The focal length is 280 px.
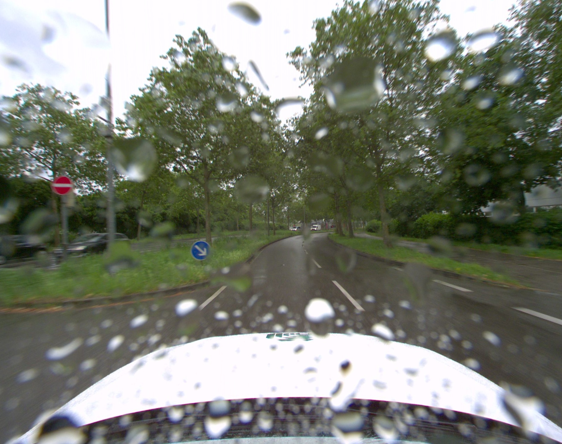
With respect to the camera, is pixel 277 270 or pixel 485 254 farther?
pixel 485 254

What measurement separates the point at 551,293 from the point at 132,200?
39826mm

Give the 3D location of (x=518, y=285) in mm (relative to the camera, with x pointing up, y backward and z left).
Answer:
(-1661, -7336, -6314)

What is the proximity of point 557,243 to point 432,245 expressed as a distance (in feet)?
20.7

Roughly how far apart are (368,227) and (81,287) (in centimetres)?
6533

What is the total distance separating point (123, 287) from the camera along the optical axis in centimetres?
653

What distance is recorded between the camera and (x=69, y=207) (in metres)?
28.6

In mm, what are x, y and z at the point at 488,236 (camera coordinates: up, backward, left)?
(-1105, -20876, -15631)

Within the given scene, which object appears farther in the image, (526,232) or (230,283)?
(526,232)

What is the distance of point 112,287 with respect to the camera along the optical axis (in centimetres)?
665

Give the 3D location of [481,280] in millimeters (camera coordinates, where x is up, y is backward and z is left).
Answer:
(-1709, -8187, -5917)

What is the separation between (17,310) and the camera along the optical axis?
5.91m

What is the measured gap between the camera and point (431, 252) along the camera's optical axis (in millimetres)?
15319

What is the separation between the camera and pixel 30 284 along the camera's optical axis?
23.6 ft

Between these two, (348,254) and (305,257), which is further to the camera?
(348,254)

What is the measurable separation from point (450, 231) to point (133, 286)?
27.4 metres

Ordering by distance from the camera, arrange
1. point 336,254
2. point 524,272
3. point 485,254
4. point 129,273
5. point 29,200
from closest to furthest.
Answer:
point 129,273
point 524,272
point 485,254
point 336,254
point 29,200

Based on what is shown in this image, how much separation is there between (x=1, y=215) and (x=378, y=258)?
29429 millimetres

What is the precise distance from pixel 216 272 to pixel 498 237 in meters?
20.5

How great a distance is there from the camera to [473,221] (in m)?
23.4

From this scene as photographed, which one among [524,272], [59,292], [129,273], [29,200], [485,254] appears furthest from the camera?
[29,200]

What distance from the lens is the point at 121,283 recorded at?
6.97 metres

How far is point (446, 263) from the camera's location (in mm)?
9873
